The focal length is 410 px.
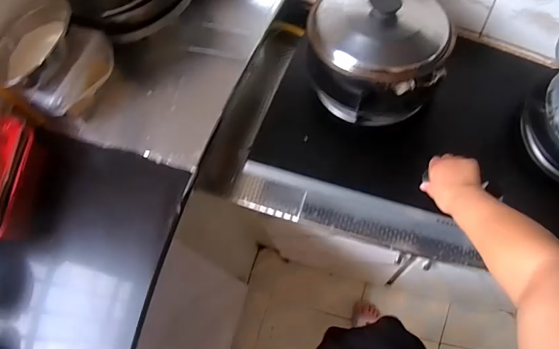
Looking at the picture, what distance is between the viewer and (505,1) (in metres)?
0.65

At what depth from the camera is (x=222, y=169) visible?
0.89 m

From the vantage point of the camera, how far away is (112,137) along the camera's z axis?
74.1 centimetres

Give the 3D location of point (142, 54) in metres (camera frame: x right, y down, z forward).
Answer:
(-0.301, -0.250, 0.819)

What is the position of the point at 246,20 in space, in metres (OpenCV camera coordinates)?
(-0.079, -0.318, 0.814)

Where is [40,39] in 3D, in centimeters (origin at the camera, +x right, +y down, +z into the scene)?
(-44.4, -23.6, 62.2)

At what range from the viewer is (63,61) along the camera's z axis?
2.170 ft

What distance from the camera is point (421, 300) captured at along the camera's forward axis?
4.078ft

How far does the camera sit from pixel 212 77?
0.76 meters

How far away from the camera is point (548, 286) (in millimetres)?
289

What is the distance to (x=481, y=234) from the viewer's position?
0.44 metres

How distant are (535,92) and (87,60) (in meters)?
0.83

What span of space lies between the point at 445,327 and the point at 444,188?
0.91 m

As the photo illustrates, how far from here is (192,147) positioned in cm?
70.3
